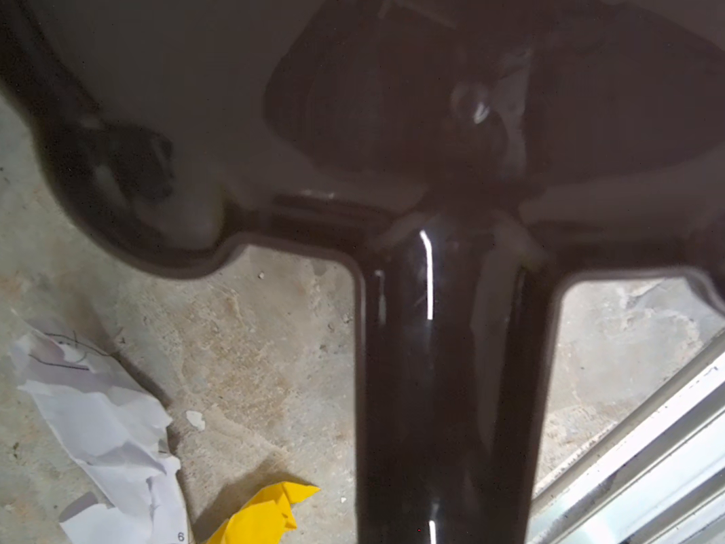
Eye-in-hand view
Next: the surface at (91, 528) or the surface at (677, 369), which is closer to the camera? the surface at (677, 369)
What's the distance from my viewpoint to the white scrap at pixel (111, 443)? 17.1 centimeters
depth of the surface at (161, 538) 18.5 centimeters
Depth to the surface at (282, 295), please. 15.3 centimeters
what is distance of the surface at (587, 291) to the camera 13.3 centimeters
